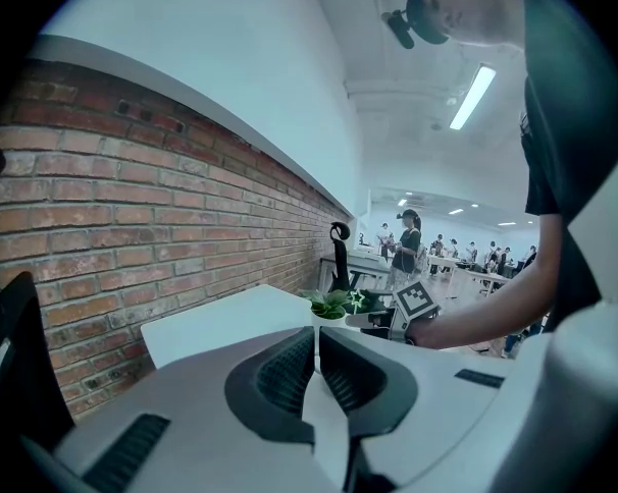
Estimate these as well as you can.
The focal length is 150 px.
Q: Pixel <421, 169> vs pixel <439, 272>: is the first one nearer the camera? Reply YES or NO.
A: YES
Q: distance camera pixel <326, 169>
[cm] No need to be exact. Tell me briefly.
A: That's 121 centimeters.
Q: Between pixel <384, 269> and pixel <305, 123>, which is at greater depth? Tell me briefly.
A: The farther one is pixel <384, 269>.
